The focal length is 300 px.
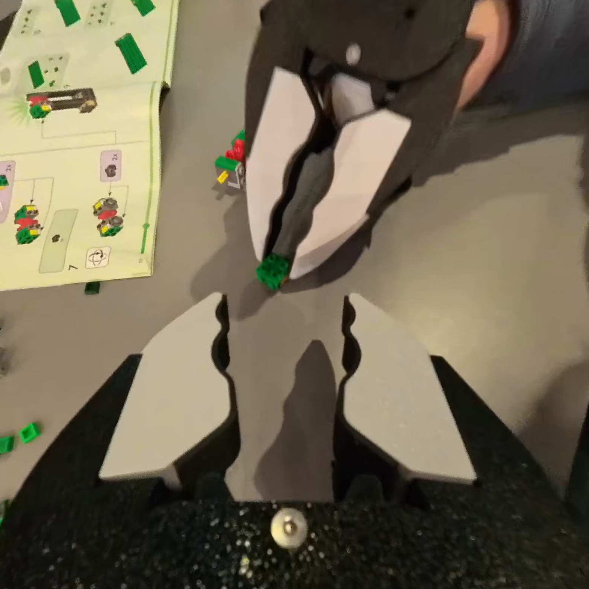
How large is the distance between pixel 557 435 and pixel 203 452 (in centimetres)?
18.1

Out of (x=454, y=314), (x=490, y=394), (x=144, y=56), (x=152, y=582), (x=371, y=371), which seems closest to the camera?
(x=152, y=582)

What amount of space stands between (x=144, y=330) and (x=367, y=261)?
0.15 metres

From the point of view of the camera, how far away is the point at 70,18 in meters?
0.34

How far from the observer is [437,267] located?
196 mm

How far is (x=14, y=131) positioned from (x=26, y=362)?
19.3 centimetres

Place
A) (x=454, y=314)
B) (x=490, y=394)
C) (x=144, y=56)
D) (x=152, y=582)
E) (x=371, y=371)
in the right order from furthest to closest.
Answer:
(x=144, y=56) > (x=454, y=314) > (x=490, y=394) > (x=371, y=371) > (x=152, y=582)

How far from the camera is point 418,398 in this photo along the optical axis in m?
0.08

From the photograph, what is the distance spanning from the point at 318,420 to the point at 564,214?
212 mm

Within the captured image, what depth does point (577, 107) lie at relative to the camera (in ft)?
0.83

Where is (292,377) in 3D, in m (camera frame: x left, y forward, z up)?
(0.001, 0.168, -0.048)

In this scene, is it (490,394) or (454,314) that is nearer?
(490,394)

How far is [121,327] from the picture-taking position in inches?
7.24

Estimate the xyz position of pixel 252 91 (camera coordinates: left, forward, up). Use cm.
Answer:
(2.0, 15.3, 9.7)

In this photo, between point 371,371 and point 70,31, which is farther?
point 70,31

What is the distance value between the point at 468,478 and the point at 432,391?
0.02m

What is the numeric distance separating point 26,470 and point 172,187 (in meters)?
0.20

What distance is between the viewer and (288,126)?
152 millimetres

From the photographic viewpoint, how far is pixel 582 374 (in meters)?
0.17

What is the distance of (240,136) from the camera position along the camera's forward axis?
22.8 cm

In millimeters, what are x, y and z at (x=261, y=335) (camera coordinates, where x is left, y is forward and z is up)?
(20, 180, -25)

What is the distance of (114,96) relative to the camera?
25.4cm
